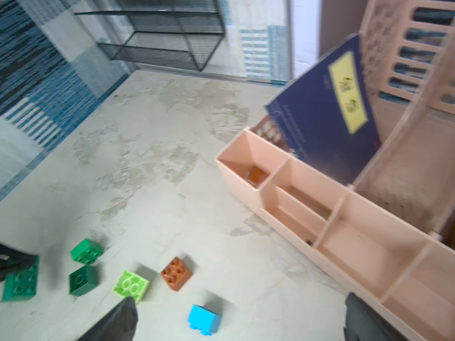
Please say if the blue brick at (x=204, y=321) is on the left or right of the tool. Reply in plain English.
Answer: The blue brick at (x=204, y=321) lies to the gripper's left.
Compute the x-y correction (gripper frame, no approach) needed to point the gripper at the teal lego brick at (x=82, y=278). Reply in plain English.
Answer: Aligning the claw with the teal lego brick at (x=82, y=278) in the gripper's frame takes 25 centimeters left and 18 centimeters down.
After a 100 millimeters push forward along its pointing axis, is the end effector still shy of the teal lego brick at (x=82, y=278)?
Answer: yes
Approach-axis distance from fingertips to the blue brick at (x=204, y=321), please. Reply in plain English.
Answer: Along the tool axis, the blue brick at (x=204, y=321) sits beyond the tool tip by 10 centimeters.
